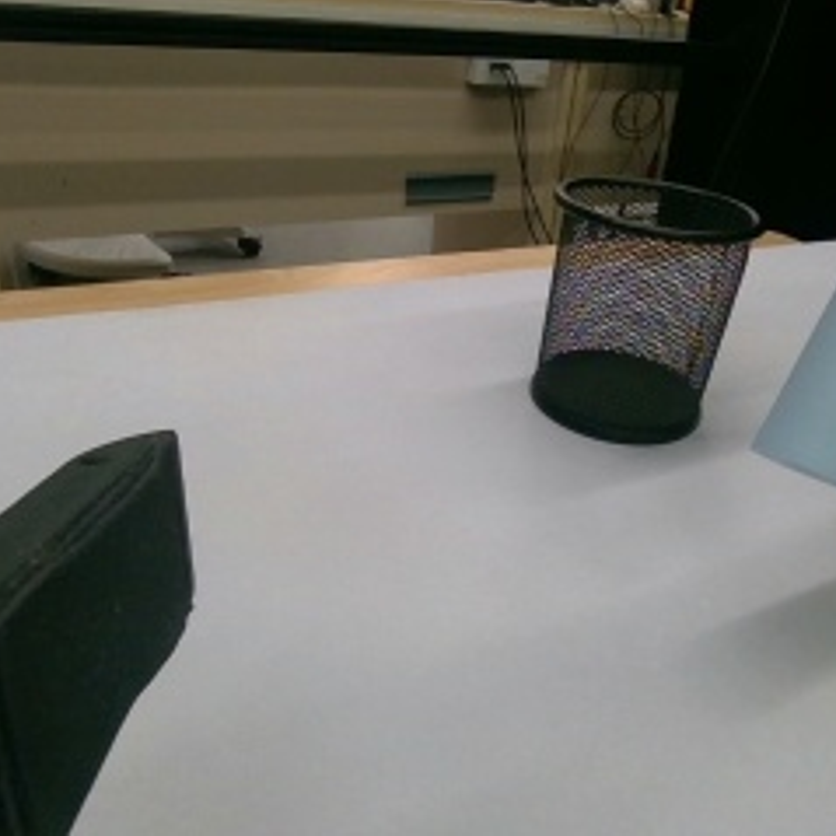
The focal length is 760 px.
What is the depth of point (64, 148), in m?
1.273
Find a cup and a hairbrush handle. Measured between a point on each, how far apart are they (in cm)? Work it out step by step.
Cup: pixel (655, 236), depth ≈ 29.5 cm
Hairbrush handle: pixel (830, 411), depth ≈ 20.1 cm
Gap in the image plane ≈ 7.2 cm
Depth gap = 29.5 - 20.1 = 9.4 cm
Straight-line distance = √(gap in the image plane² + depth gap²) = √(7.2² + 9.4²) = 11.8 cm
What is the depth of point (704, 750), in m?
0.207
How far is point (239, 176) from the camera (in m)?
1.433
